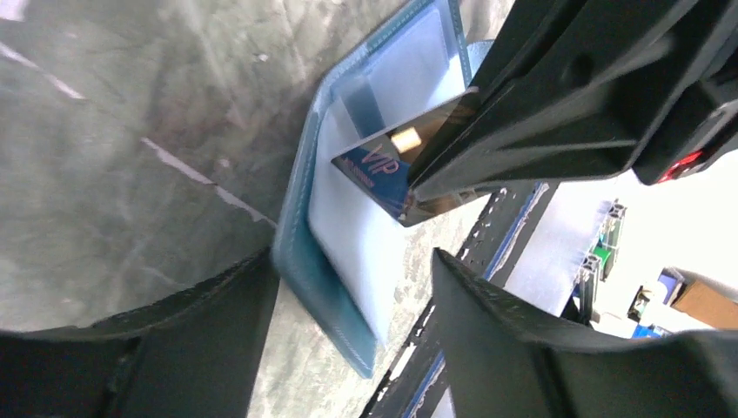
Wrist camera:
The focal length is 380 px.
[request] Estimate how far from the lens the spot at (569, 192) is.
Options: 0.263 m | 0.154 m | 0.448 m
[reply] 0.448 m
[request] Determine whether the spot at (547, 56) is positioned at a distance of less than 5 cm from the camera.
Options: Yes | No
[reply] No
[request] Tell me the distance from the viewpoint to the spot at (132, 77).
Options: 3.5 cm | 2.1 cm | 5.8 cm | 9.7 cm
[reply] 9.7 cm
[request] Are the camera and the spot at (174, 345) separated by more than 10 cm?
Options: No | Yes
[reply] No
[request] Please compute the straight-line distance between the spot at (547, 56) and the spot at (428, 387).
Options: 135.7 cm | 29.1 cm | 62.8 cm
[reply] 29.1 cm
